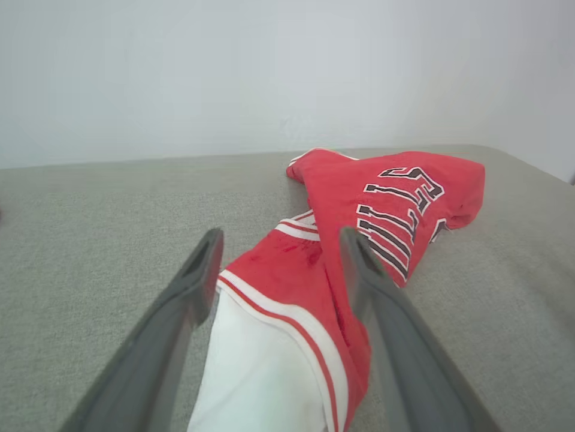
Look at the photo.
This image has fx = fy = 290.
From the lens, point column 169, row 318 is about 7 centimeters away.
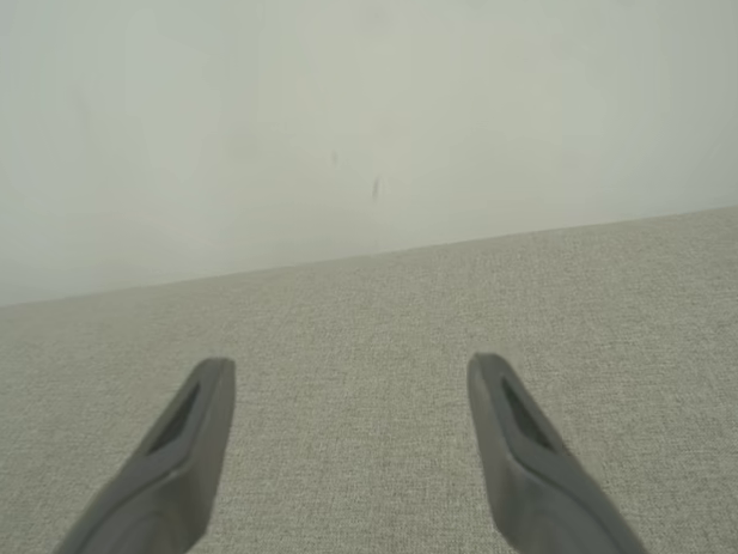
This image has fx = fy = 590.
From the lens, point column 284, row 22 is about 53 centimeters away.
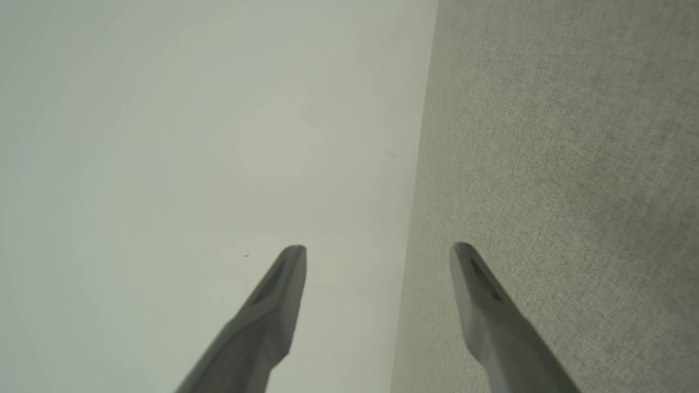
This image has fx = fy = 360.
From the lens, point column 678, row 9 is about 11 centimeters away.
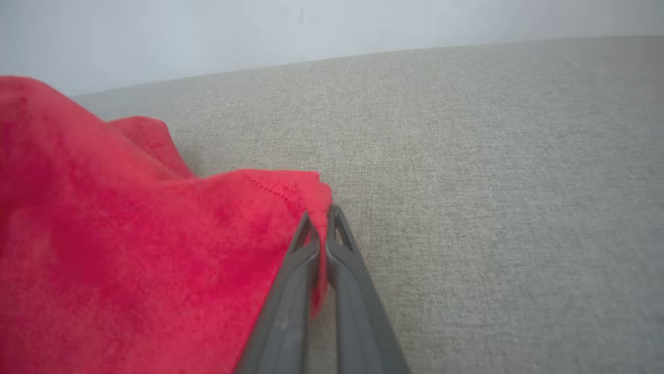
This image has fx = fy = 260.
From the lens, point column 552, row 100 is about 16 centimeters away.
